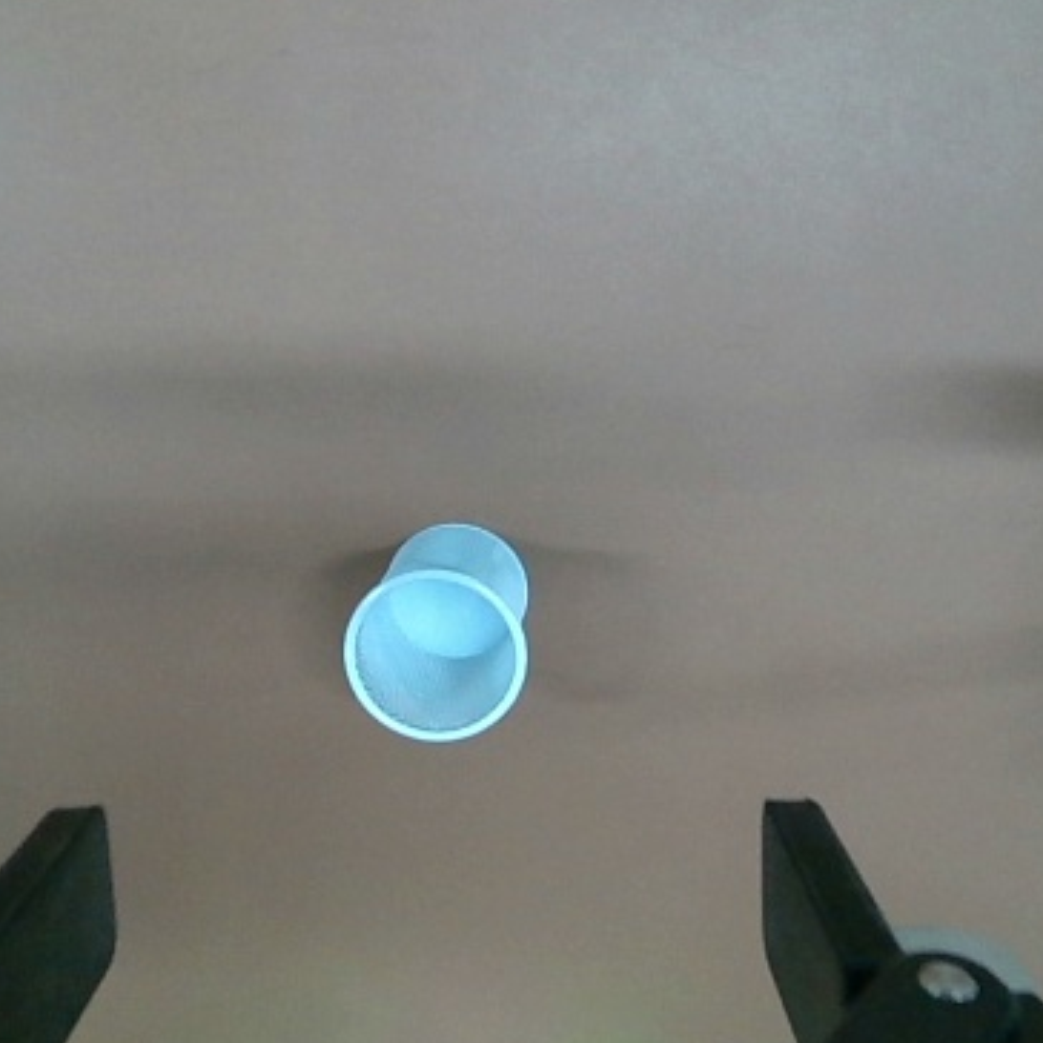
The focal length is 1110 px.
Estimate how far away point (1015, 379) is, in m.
0.603
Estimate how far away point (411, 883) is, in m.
0.676
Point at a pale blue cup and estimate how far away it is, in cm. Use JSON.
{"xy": [436, 651], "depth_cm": 62.9}
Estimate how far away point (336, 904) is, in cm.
68.1
